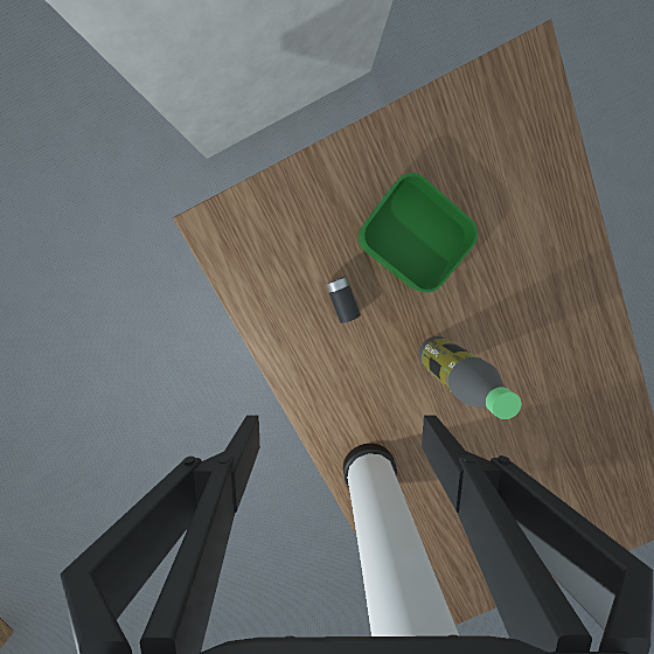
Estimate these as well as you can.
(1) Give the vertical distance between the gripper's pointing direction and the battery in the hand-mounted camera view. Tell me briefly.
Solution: Estimate: 0.046 meters up.
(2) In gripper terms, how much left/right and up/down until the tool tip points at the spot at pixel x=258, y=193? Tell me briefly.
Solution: 0.101 meters to the left and 0.192 meters up, roughly.
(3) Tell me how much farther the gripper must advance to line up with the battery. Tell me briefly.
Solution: 0.265 meters in the pointing direction.
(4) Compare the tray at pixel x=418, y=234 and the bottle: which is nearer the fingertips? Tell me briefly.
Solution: That's the bottle.
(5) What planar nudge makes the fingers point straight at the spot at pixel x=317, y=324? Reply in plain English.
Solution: Needs 0.021 meters to the left and 0.004 meters up to point at the spot at pixel x=317, y=324.
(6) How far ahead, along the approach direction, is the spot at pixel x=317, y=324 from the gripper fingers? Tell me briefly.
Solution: 0.296 meters from the fingertips.
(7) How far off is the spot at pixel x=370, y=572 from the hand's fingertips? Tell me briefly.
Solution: I'd put it at 0.247 meters.
